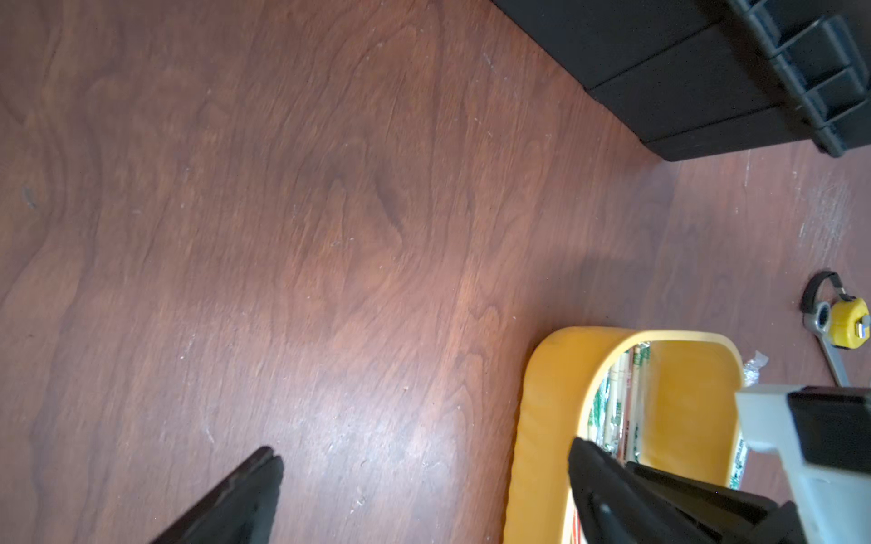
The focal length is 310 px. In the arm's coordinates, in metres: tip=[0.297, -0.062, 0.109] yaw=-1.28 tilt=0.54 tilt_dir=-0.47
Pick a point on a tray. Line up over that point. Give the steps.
Tray: at (541, 400)
Going straight down, the gripper lands at: (369, 352)
Error right in the image ≈ 0.107 m
Error up in the image ≈ -0.036 m
Image right, in the arm's axes = (cos(yaw), sin(yaw)) = (cos(-1.28), sin(-1.28)) = (0.287, -0.958)
Image up, in the arm's axes = (-sin(yaw), cos(yaw)) = (0.958, 0.287)
Move = error right · image right + error up · image up = 0.107 · (0.287, -0.958) + (-0.036) · (0.958, 0.287) = (-0.004, -0.113) m
New position = tip + move = (0.297, -0.062) + (-0.004, -0.113) = (0.293, -0.175) m
Distance to move = √((-0.004)² + (-0.113)²) = 0.113 m
Already lined up (within 0.02 m)? 0.113 ≥ 0.02, so no
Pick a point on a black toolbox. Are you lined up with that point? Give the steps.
Black toolbox: at (683, 71)
Going straight down, the gripper lands at: (369, 352)
Error right in the image ≈ 0.171 m
Error up in the image ≈ 0.152 m
Image right, in the arm's axes = (cos(yaw), sin(yaw)) = (cos(-1.28), sin(-1.28)) = (0.287, -0.958)
Image up, in the arm's axes = (-sin(yaw), cos(yaw)) = (0.958, 0.287)
Move = error right · image right + error up · image up = 0.171 · (0.287, -0.958) + 0.152 · (0.958, 0.287) = (0.195, -0.120) m
New position = tip + move = (0.297, -0.062) + (0.195, -0.120) = (0.492, -0.182) m
Distance to move = √(0.195² + (-0.120)²) = 0.229 m
Lined up (within 0.02 m)? 0.229 ≥ 0.02, so no
